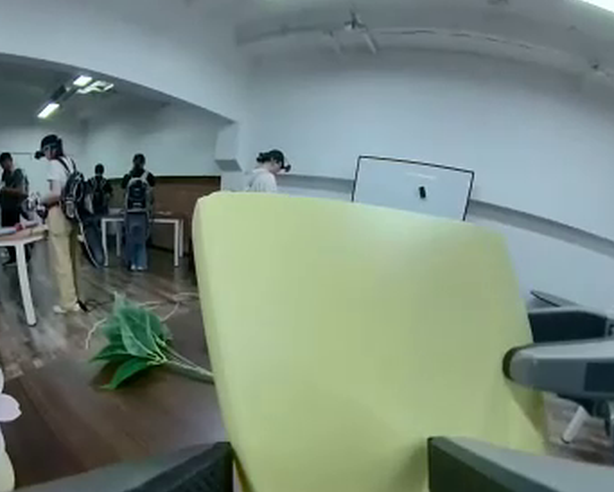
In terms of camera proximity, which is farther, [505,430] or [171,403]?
[171,403]

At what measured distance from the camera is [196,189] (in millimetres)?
4274

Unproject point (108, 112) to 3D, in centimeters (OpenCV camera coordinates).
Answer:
(-427.0, -308.3, 520.3)

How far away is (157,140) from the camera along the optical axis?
454.5 cm

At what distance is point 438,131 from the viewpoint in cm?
265.9

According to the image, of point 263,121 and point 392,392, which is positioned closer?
point 392,392

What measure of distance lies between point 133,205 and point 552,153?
4.902m

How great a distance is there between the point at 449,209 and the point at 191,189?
12.360ft

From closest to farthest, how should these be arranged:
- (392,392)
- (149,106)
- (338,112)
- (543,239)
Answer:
1. (392,392)
2. (543,239)
3. (338,112)
4. (149,106)

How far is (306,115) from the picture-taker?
10.859 ft

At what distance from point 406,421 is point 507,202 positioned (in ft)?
10.126

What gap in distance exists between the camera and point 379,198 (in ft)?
9.299

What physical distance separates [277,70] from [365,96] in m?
1.287

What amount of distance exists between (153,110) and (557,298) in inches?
255.59

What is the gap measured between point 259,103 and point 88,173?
479.5 cm

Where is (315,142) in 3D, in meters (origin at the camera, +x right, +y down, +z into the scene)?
(0.087, -1.248, 3.275)

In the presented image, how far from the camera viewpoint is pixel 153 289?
290.8 centimetres

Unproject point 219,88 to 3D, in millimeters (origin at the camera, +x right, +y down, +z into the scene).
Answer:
(-1063, -1956, 3198)

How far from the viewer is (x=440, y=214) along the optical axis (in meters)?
2.561

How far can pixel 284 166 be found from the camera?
2804mm

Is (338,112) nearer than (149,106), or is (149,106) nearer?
(338,112)

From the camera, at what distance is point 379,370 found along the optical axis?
0.087 m

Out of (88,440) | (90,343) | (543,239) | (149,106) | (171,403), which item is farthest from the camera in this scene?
(149,106)
